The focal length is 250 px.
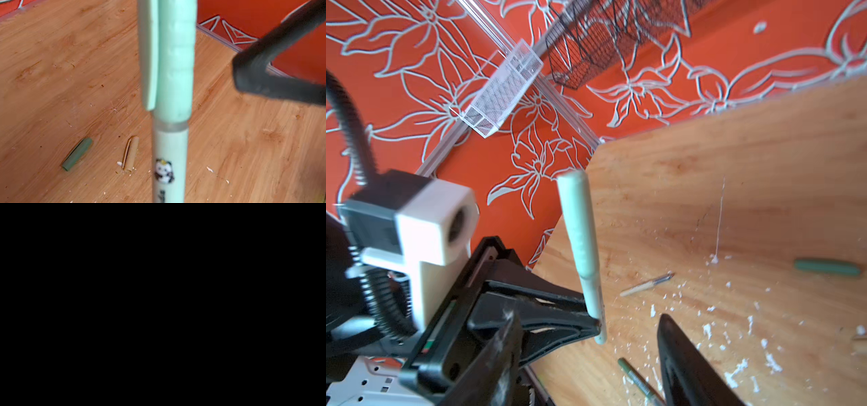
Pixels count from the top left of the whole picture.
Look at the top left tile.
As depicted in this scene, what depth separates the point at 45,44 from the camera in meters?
0.521

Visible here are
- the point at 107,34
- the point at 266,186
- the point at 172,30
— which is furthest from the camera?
the point at 107,34

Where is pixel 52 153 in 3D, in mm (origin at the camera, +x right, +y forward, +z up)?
(-174, 391, -76)

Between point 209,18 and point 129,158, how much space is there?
0.458m

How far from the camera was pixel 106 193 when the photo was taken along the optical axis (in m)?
0.369

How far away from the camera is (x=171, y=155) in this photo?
0.077 meters

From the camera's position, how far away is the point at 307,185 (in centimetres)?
42.2

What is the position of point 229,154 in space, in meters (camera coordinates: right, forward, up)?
(0.118, 0.437, -0.087)

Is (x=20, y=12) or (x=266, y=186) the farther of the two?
(x=20, y=12)

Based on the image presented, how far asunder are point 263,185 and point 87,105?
331mm

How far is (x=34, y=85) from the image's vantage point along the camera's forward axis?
1.503ft

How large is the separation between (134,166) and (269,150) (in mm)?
245

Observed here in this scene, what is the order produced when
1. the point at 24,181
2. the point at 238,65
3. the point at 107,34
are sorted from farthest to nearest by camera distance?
the point at 107,34 > the point at 24,181 > the point at 238,65

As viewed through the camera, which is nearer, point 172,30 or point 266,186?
point 172,30

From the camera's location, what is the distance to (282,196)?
40.6 cm

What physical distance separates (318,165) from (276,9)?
0.333 metres

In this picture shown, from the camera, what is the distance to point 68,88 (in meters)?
0.466

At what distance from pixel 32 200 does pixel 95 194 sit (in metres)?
0.087

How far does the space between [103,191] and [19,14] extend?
1.442 ft

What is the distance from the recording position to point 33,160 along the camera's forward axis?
1.246ft

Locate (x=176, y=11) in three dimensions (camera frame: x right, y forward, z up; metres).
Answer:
(0.004, 0.064, 0.022)

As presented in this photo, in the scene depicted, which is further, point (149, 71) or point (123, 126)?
point (123, 126)

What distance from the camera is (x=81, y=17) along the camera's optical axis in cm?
58.7
